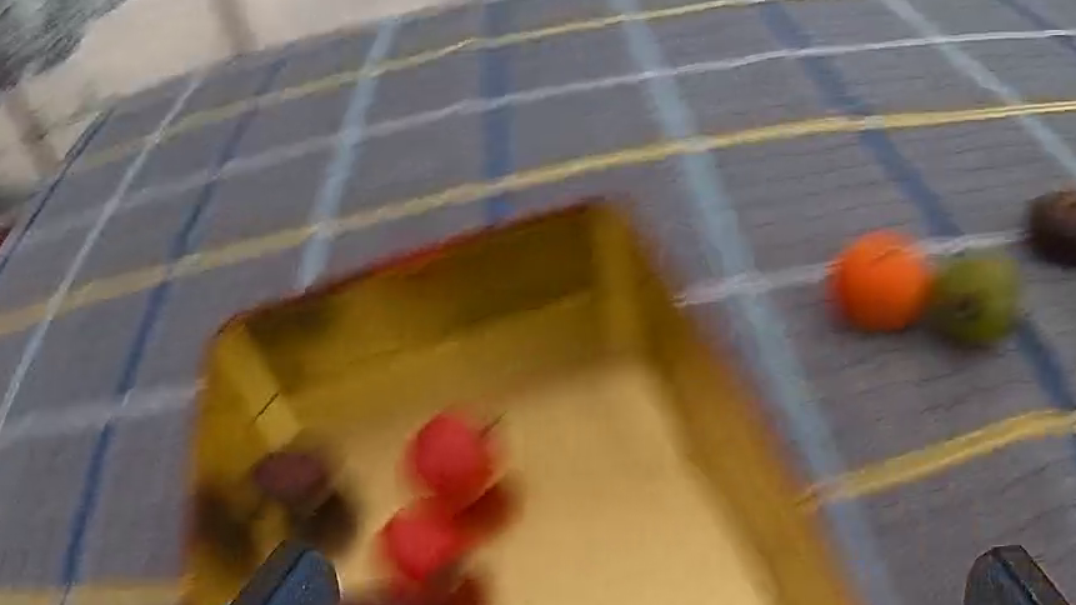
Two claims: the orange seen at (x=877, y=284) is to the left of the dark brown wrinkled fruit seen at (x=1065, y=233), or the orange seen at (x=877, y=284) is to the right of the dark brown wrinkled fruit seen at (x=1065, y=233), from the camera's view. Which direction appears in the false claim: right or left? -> right
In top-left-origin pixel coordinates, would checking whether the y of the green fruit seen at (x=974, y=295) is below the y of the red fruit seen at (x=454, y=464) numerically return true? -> yes
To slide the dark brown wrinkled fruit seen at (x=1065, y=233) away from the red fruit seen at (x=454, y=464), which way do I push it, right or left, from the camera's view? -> right
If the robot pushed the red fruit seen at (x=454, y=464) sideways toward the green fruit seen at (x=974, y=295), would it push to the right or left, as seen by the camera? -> right
